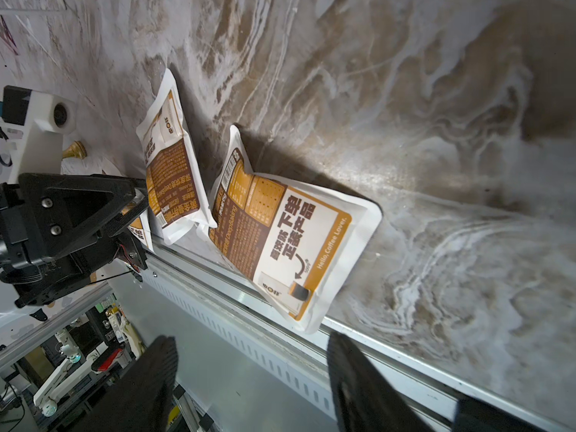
* **approach-axis distance from the jaw tips to the small gold chess pawn:** 336 millimeters
* **lateral move to align with the small gold chess pawn:** left: 287 millimeters
